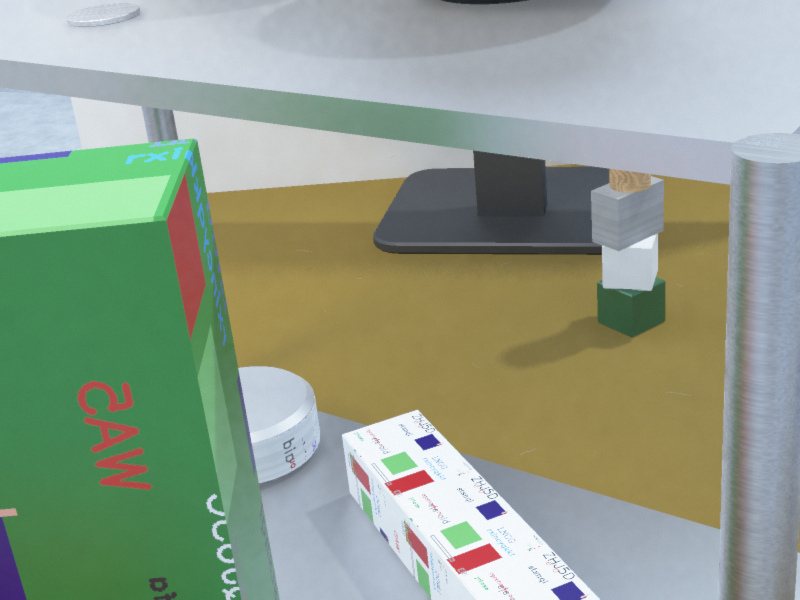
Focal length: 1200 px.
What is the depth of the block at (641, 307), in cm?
80.6
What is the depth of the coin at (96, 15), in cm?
39.5
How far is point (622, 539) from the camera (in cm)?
60.4
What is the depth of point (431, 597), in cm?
57.5
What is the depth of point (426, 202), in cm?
103.3
